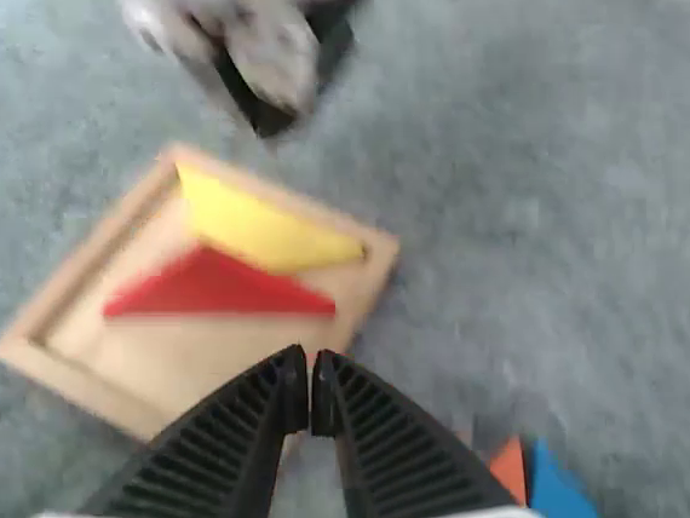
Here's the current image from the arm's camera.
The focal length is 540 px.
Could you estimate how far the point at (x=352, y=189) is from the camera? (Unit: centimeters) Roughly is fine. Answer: 25 centimeters
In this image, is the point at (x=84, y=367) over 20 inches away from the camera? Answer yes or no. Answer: no
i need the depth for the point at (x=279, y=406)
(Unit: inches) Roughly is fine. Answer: 4 inches
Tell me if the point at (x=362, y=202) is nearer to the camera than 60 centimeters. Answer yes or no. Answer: yes
